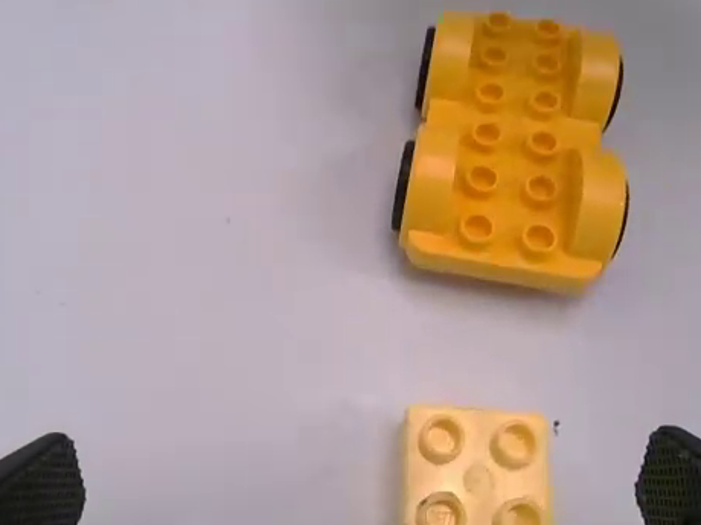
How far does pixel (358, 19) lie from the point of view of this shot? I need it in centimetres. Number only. 22.3
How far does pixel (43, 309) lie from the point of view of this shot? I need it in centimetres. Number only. 16.8
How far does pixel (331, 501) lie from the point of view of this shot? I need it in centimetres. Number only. 14.5
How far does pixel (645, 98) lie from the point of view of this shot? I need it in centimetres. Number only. 20.6
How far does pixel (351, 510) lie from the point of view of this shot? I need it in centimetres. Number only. 14.4
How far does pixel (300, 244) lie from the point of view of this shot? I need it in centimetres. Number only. 17.8
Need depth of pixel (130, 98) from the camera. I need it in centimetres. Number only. 20.4
